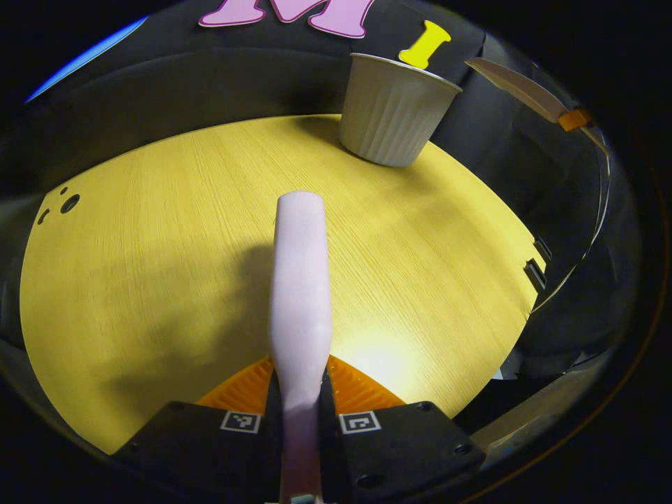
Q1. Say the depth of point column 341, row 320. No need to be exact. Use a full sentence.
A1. Point column 341, row 320 sits 21 cm from the camera.

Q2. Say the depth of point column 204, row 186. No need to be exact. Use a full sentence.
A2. Point column 204, row 186 sits 27 cm from the camera.

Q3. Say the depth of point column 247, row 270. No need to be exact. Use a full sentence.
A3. Point column 247, row 270 sits 22 cm from the camera.

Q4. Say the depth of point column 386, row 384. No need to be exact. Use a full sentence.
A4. Point column 386, row 384 sits 19 cm from the camera.

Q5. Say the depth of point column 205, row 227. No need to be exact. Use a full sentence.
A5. Point column 205, row 227 sits 23 cm from the camera.

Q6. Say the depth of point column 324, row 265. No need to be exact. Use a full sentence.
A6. Point column 324, row 265 sits 13 cm from the camera.

